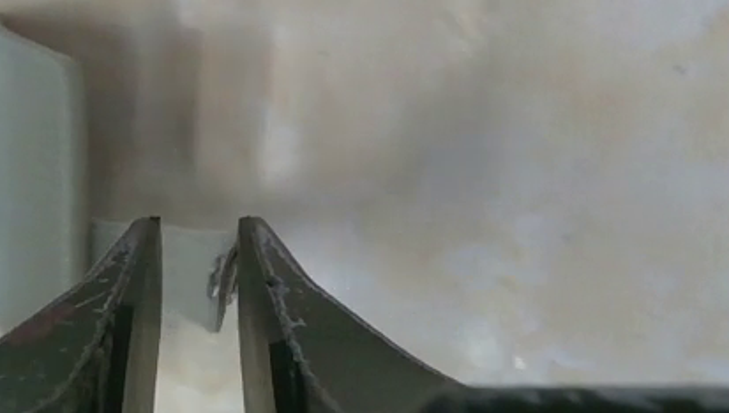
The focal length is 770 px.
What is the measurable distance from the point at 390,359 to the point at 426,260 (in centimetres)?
11.1

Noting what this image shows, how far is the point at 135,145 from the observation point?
0.693ft

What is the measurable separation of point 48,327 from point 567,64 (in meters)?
0.127

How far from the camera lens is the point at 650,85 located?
17.0 cm

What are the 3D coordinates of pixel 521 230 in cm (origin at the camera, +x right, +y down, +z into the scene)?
(3.5, 0.5, 18.7)

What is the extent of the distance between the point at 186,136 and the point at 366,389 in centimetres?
14.5

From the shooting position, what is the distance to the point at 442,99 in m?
0.183

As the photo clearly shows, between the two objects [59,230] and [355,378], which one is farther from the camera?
[59,230]

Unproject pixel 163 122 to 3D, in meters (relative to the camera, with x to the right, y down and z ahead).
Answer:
(-0.056, -0.023, 0.206)

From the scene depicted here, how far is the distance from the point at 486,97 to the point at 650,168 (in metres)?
0.037

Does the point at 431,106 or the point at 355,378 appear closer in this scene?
the point at 355,378

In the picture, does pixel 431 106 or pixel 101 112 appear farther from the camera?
pixel 101 112

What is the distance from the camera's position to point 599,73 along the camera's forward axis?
17.2 cm

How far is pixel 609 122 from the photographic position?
175mm

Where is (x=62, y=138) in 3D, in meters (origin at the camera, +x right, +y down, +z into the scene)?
(-0.085, -0.019, 0.204)

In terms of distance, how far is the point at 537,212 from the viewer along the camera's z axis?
18.4 centimetres

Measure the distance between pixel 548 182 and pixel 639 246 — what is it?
23 mm

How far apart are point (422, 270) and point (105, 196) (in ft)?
0.311

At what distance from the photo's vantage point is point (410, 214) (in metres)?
0.193

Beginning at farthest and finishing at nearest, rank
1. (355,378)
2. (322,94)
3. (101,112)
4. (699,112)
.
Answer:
(101,112)
(322,94)
(699,112)
(355,378)

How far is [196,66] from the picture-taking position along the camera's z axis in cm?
19.9

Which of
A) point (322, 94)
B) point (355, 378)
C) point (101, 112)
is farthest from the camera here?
point (101, 112)

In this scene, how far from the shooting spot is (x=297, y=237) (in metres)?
0.204
